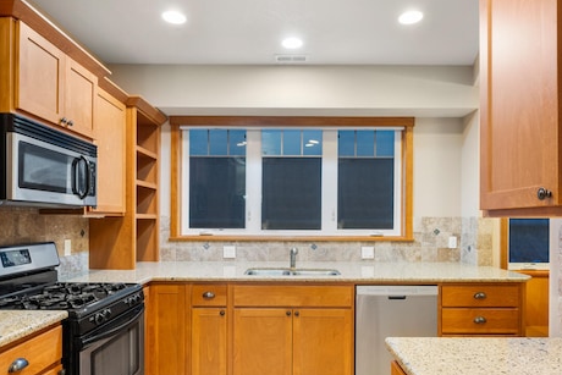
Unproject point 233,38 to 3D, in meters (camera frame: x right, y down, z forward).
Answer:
(-0.33, -1.04, 2.84)

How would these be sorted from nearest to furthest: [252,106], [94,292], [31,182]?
1. [31,182]
2. [94,292]
3. [252,106]

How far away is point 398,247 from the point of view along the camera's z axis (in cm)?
342

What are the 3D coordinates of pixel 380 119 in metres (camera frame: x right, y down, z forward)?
(0.87, -0.59, 3.49)

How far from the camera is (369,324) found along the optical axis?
265 centimetres

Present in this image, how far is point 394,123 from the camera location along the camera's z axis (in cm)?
349

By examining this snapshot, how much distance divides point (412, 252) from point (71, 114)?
9.08ft

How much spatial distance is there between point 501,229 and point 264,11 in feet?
7.68

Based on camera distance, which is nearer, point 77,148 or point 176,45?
point 77,148

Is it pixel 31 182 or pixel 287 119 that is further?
pixel 287 119

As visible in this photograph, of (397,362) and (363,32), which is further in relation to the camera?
(363,32)

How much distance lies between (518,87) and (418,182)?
243cm

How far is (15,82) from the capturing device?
5.64ft

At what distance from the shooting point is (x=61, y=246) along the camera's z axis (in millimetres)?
2639

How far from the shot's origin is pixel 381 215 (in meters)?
3.54

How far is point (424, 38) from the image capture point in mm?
2831

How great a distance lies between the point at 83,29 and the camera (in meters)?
2.74

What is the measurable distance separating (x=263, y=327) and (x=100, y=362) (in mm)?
1112

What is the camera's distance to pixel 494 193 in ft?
3.98

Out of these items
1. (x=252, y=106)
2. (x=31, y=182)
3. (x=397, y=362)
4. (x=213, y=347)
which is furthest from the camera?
(x=252, y=106)

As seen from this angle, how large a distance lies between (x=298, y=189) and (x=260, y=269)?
79 cm

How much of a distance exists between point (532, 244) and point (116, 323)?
11.2ft

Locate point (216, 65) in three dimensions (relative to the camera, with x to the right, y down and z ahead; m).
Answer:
(-0.52, -0.98, 3.25)
